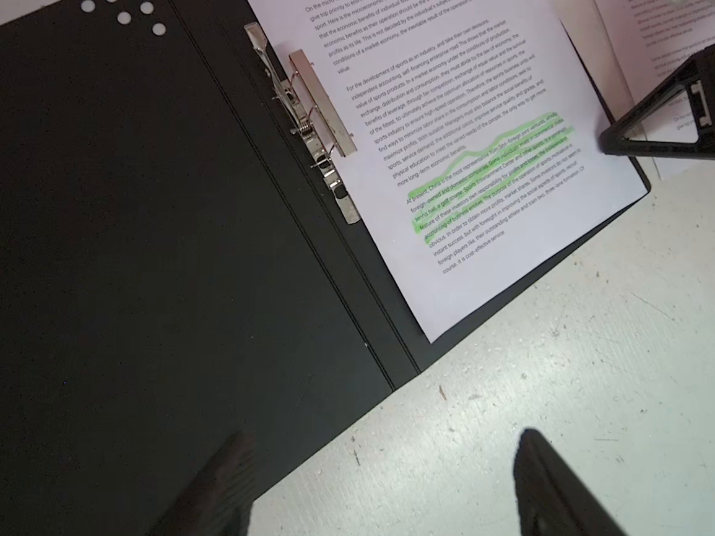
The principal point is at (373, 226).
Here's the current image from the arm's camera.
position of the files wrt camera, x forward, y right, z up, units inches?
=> (12.1, 2.3, 3.3)
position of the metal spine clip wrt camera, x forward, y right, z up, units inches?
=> (11.1, -2.0, 2.6)
